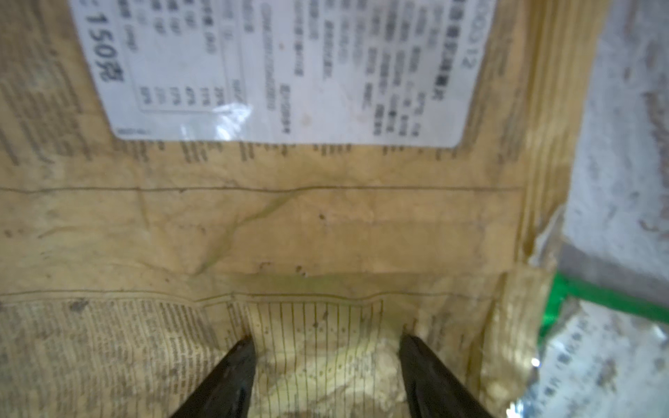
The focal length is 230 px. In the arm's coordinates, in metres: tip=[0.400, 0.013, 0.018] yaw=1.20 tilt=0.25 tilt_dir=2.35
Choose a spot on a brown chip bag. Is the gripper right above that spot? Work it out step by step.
Brown chip bag: pixel (289, 224)
Where the gripper would land: (329, 345)
Gap right in the picture ≈ -0.013 m
Gap up in the picture ≈ 0.048 m
Picture right, in the arm's axes = (cos(yaw), sin(yaw)) = (cos(1.20), sin(1.20)) = (0.362, 0.932)
Picture up, in the arm's axes = (-sin(yaw), cos(yaw)) = (-0.932, 0.362)
Move = gap right * picture right + gap up * picture up = -0.013 * (0.362, 0.932) + 0.048 * (-0.932, 0.362) = (-0.049, 0.005) m
Target = tip + move = (0.400, 0.013) + (-0.049, 0.005) = (0.351, 0.018) m
Distance to move = sqrt((-0.049)^2 + 0.005^2) = 0.049 m
Lined up (within 0.02 m)? 0.049 >= 0.02, so no
